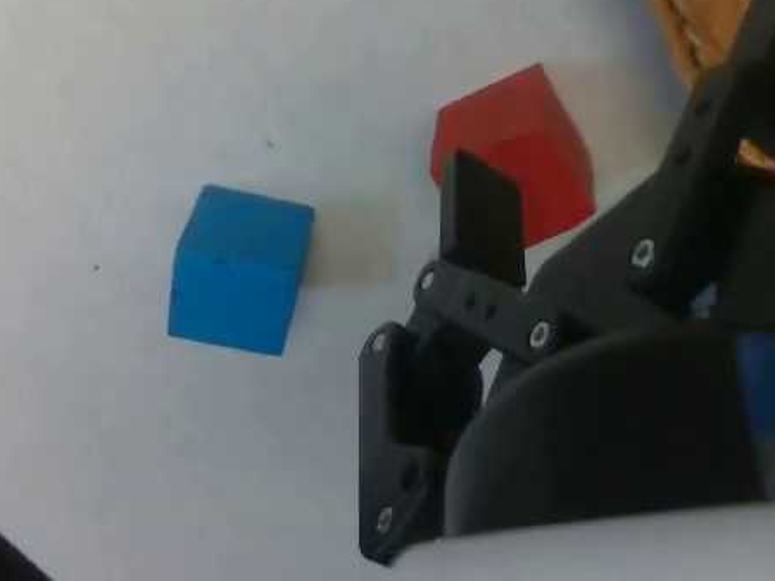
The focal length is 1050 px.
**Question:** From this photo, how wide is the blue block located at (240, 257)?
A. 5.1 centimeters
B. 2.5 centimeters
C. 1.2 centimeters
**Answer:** A. 5.1 centimeters

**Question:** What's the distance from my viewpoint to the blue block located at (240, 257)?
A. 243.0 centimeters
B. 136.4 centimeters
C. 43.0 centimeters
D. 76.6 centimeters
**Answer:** C. 43.0 centimeters

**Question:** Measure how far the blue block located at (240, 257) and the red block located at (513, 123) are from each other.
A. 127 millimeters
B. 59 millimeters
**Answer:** A. 127 millimeters

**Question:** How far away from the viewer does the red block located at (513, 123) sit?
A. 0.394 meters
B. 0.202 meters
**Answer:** A. 0.394 meters

